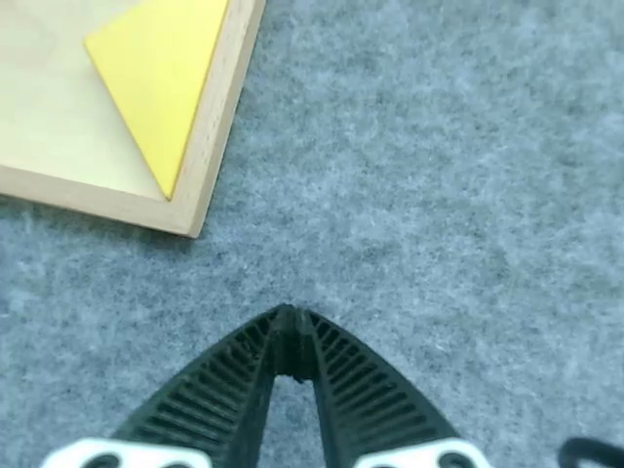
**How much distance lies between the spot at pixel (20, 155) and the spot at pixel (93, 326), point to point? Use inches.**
2.8 inches

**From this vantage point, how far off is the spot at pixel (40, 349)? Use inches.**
5.9 inches

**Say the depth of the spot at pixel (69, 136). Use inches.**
6.3 inches

